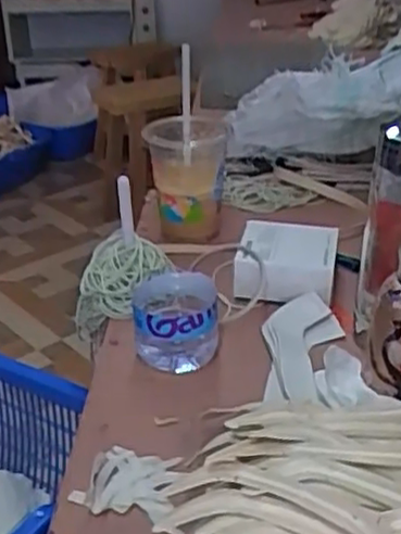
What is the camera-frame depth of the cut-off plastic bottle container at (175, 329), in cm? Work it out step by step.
Opposite edges: (177, 271), (177, 374)
True size parallel to the image plane ≈ 8.7 cm
Size in the image = 374 - 271 = 103 px
Focal length ≈ 740 px
Distance from the camera = focal length · true size / size in the image = 740 · 8.7 / 103 = 62.5 cm
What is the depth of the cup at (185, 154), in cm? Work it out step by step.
Opposite edges: (187, 44), (171, 241)
True size parallel to the image plane ≈ 20.9 cm
Size in the image = √((187 - 171)² + (241 - 44)²) = 198 px
Distance from the camera = focal length · true size / size in the image = 740 · 20.9 / 198 = 78.1 cm
